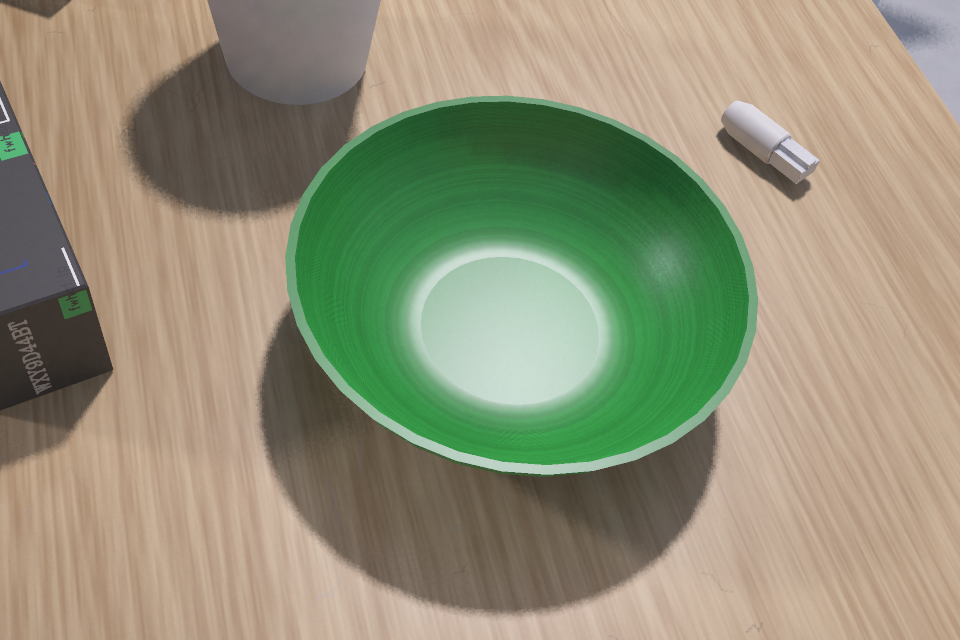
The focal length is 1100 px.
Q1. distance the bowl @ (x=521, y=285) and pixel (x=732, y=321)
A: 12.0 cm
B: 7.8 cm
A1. B

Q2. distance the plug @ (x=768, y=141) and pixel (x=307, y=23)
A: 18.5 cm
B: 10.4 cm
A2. A

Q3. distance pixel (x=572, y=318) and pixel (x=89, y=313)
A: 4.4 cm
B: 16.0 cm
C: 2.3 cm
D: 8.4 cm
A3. B

